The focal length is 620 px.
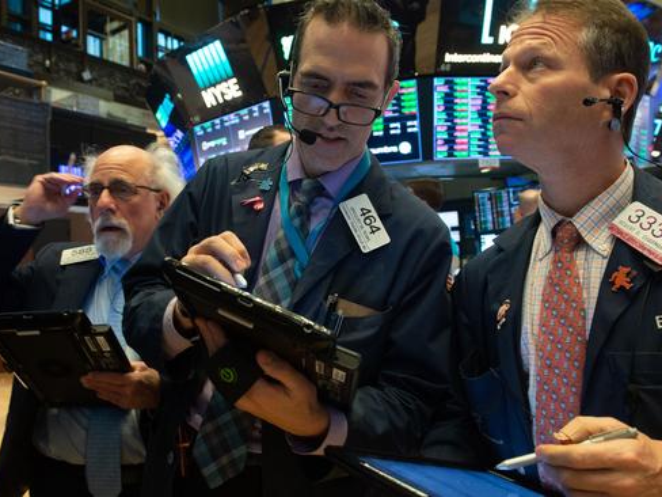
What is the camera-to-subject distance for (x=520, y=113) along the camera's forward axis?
4.27 ft

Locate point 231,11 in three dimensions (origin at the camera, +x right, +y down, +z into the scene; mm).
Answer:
(-770, -1826, 4785)

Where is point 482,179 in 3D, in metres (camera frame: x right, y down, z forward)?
(1.17, -0.53, 4.90)

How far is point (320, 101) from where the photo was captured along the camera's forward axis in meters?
1.35

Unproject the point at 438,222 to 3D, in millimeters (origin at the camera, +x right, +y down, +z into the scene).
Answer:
(235, -58, 1378)

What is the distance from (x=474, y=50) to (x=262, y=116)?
4.85 feet

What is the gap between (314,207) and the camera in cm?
141

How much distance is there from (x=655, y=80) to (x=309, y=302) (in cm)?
482

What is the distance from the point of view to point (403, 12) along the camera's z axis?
392cm

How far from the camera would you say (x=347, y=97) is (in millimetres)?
1362

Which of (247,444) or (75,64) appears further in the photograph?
(75,64)

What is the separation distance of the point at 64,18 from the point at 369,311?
16.1 meters

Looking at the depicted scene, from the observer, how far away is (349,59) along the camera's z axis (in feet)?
4.40

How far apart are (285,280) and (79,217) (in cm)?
815

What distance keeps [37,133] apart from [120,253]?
695 cm

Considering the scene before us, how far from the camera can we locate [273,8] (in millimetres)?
4018

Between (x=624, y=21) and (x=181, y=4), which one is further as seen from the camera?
(x=181, y=4)

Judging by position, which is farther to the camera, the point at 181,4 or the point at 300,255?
the point at 181,4

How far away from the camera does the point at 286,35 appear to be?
4.08m

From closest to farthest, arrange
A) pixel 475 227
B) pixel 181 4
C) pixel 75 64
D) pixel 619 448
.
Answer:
pixel 619 448 < pixel 475 227 < pixel 75 64 < pixel 181 4

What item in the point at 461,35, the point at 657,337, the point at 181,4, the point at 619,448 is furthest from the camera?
the point at 181,4

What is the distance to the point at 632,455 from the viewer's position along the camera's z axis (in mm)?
915

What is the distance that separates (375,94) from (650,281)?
0.67m
